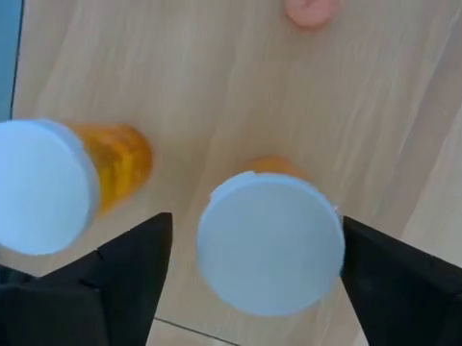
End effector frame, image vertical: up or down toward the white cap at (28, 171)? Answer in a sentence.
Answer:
Nudge it up.
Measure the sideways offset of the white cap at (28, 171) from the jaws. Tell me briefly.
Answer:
0.071 m to the left, more or less.
